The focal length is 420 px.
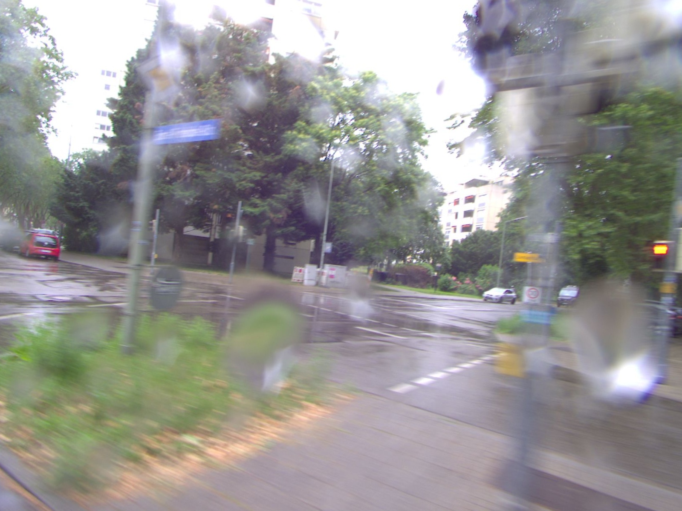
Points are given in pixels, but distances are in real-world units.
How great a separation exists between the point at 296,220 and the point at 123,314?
21.7 m

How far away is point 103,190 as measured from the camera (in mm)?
31839

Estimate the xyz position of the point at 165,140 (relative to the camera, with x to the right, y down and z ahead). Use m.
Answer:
(-1.95, -1.24, 4.66)

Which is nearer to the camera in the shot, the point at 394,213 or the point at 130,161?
the point at 130,161

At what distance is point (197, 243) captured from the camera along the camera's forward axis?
42762 mm

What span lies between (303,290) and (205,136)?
21305mm

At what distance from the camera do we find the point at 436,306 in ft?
77.7

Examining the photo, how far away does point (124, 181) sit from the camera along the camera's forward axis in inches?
1116

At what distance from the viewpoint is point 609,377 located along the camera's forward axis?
922 cm

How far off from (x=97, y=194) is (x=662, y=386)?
3986 centimetres

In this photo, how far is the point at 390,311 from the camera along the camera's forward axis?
688 inches

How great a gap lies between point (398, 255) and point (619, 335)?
45423 millimetres

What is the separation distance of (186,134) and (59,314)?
524 cm

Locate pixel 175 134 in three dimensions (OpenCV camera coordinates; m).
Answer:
(-1.80, -1.27, 4.55)

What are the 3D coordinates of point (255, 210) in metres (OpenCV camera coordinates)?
(-5.36, -2.70, 26.15)

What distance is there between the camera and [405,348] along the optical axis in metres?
9.08

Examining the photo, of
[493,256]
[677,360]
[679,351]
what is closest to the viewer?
[677,360]

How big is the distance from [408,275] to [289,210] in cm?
2575

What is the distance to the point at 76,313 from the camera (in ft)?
25.4

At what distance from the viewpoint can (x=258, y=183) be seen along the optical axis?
28902 millimetres

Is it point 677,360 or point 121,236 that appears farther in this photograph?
point 121,236

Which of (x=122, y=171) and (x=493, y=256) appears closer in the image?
(x=122, y=171)

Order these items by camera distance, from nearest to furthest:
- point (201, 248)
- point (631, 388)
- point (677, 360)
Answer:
point (631, 388)
point (677, 360)
point (201, 248)
